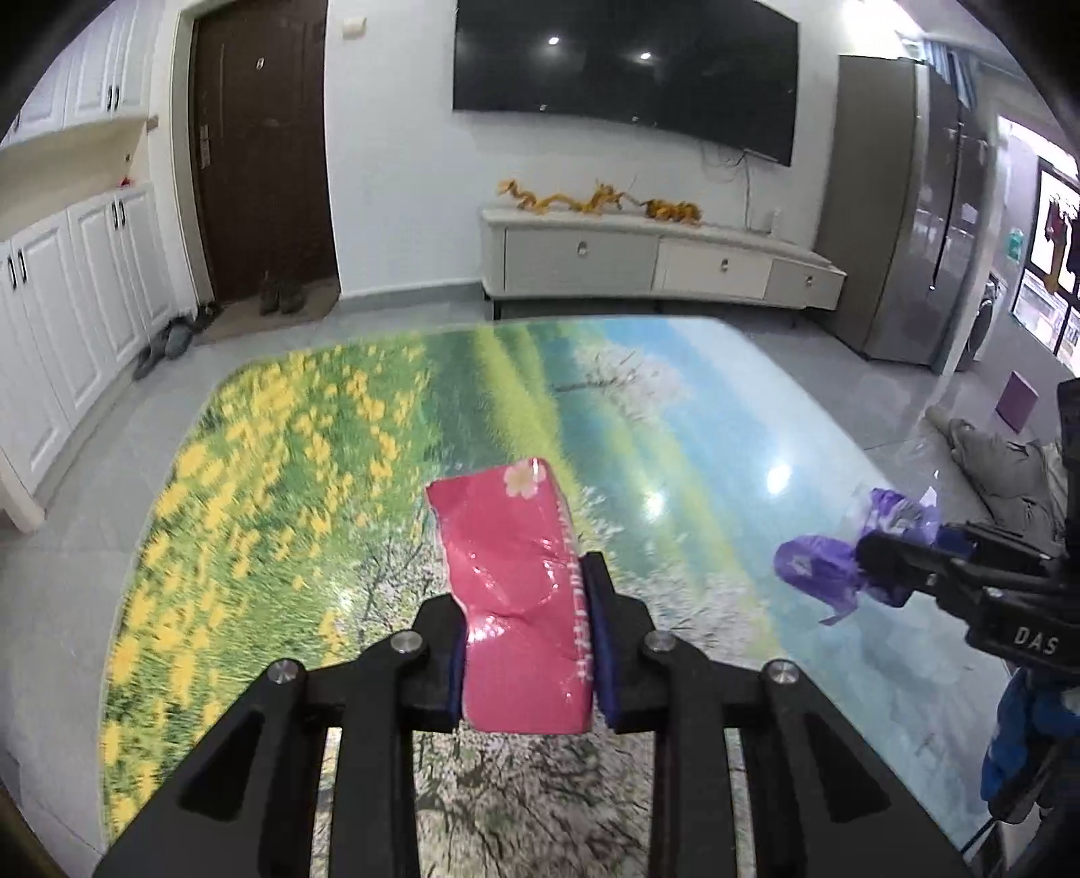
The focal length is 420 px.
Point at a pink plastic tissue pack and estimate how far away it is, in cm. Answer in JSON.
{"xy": [514, 575], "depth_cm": 9.8}
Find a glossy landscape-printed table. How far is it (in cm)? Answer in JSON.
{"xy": [284, 541], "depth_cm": 20.9}
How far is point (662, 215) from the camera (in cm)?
143.7
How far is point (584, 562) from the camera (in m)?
0.10
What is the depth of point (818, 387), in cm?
134.0
